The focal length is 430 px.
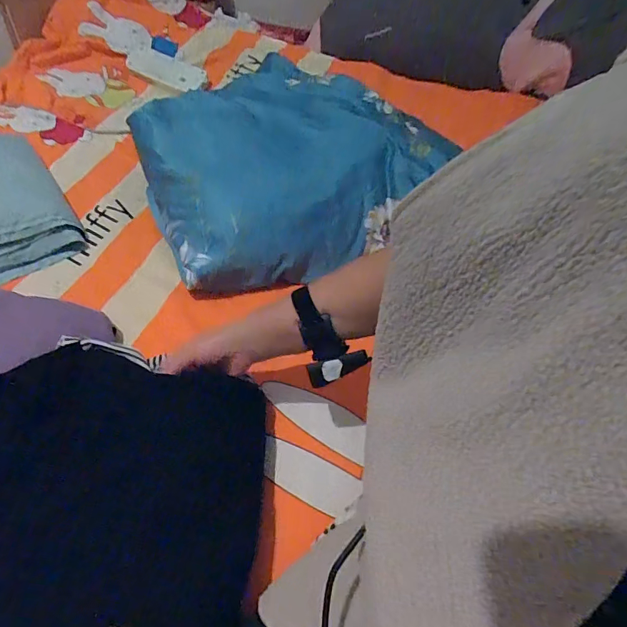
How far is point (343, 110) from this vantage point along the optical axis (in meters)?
0.750

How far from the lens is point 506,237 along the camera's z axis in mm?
209

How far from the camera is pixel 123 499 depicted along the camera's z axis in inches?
18.04

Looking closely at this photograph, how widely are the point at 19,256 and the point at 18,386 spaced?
276 mm

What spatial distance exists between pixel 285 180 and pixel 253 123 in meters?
0.145

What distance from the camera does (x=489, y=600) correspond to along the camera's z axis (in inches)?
7.69

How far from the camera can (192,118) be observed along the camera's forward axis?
72.9cm

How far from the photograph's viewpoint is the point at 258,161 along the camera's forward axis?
0.686 metres

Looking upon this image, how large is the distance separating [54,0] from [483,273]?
1289 millimetres

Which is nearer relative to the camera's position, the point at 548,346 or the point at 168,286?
the point at 548,346

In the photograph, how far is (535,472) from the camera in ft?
0.658

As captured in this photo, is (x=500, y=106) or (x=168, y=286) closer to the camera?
(x=168, y=286)

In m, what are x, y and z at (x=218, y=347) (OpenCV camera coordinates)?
(-0.111, 0.039, 0.480)

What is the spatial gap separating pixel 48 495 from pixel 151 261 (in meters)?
0.393

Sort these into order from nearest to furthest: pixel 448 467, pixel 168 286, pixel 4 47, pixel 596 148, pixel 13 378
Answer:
pixel 596 148, pixel 448 467, pixel 13 378, pixel 168 286, pixel 4 47

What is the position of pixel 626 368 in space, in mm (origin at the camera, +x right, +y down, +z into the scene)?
(121, 22, 186)

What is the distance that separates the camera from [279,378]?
0.592 m

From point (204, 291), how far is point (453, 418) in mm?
499

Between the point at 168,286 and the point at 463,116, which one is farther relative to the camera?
the point at 463,116

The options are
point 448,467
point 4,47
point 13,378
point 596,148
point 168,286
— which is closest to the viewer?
point 596,148

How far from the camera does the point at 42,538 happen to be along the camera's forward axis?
1.332 ft

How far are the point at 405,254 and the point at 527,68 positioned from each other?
120.2cm

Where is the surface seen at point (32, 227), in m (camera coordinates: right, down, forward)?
(-0.449, -0.136, 0.636)
